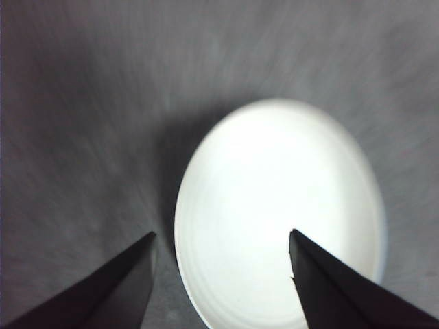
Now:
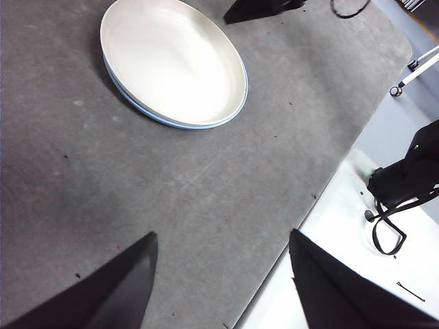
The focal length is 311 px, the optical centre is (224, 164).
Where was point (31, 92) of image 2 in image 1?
[55, 261]
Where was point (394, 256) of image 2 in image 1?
out of view
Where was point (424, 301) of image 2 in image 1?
out of view
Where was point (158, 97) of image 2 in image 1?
[245, 272]
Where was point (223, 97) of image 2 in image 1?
hidden
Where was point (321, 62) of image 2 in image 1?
out of view
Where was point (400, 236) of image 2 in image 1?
out of view
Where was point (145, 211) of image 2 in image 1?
out of view
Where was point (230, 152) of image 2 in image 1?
out of view
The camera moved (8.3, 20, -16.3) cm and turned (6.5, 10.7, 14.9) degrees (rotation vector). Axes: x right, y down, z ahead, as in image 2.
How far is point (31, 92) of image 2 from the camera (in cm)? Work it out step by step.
In image 1: (55, 261)
Lens distortion: small
Without the rotation = (55, 261) rotated by (-6.5, -10.7, -14.9) degrees = (2, 374)
Shift in y = 374 - 92 = 282 px
Pixels from centre = 374 - 164 = 210 px
Depth = (focal length * move down - pixels from centre * move ahead) / shift = (311 * 20 - 210 * (-16.3)) / 282 = (6220 - (-3423)) / 282 = 9643 / 282 = 34.2 cm
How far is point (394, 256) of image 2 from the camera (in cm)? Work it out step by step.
In image 1: out of view, so can't triangulate
Estimated depth: about 47.7 cm
